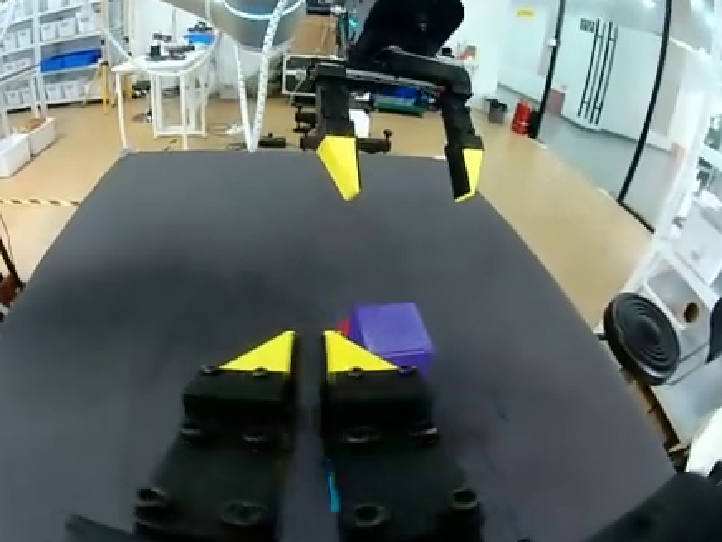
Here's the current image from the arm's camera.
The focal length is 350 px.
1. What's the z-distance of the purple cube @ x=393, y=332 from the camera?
152 mm.
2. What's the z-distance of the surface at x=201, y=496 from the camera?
49 mm.
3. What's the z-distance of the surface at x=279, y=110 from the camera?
3246 mm.
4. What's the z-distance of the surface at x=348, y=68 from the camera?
221 mm.
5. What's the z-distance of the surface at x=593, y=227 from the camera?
2307 mm.
